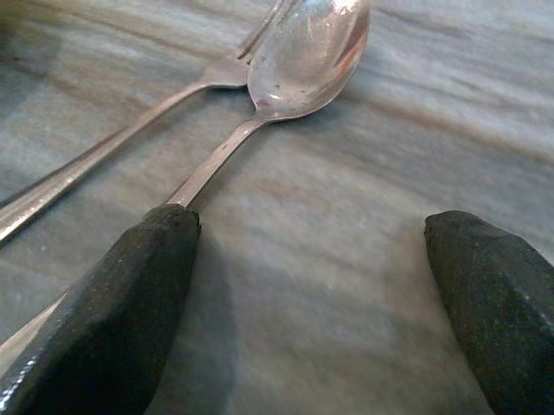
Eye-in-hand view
Input: Need the farther of the spot at pixel (243, 233) and the spot at pixel (254, 55) from the camera.
Output: The spot at pixel (254, 55).
Input: Need the farther of the spot at pixel (490, 244) and the spot at pixel (106, 217) from the camera.
Output: The spot at pixel (106, 217).
Input: Need the farther of the spot at pixel (448, 214) and the spot at pixel (469, 363) from the camera.
Output: The spot at pixel (448, 214).
Input: Tell me the distance between the camera and the spot at pixel (363, 299).
Output: Approximately 3.6 inches.
Input: how far away is the spot at pixel (469, 363) from the spot at pixel (106, 217)
Output: Approximately 4.1 inches.
Input: What distance separates the spot at pixel (243, 233) from the spot at pixel (254, 55)?
Output: Approximately 3.4 inches.
